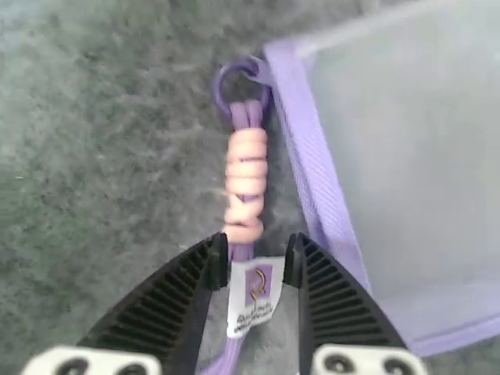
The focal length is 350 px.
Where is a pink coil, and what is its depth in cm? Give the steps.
Pixel: (246, 172)
Edge pixels: (243, 243), (248, 128)
Size in pixels = √((248 - 243)² + (243 - 128)²) = 115 px
Real size ≈ 4.2 cm
Distance from the camera = focal length · real size / size in pixels = 350 · 4.2 / 115 = 12.8 cm
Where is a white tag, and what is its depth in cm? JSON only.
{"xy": [255, 297], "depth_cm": 13.8}
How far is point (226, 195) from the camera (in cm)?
14.3
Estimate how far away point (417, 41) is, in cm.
13.7
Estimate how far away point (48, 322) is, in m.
0.15
